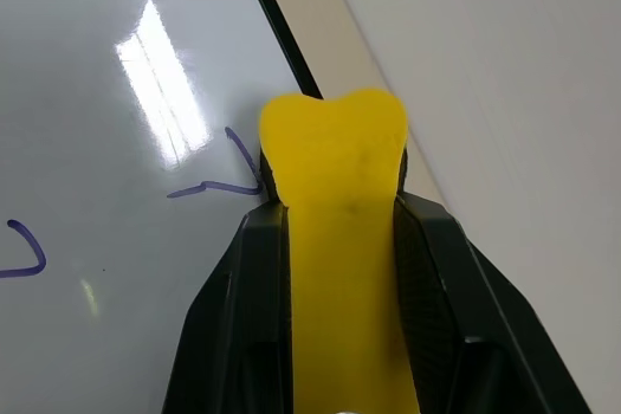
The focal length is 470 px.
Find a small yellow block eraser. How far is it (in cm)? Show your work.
Position in the image: (337, 243)
Opposite edges: (332, 98), (344, 410)
Size in the image = √((344 − 332)² + (410 − 98)²) = 312 px
Real size ≈ 6.3 cm
Depth = focal length × real size / size in the image = 470 × 6.3 / 312 = 9.5 cm
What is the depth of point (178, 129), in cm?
11.3
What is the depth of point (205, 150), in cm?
11.3
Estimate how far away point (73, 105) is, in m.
0.109
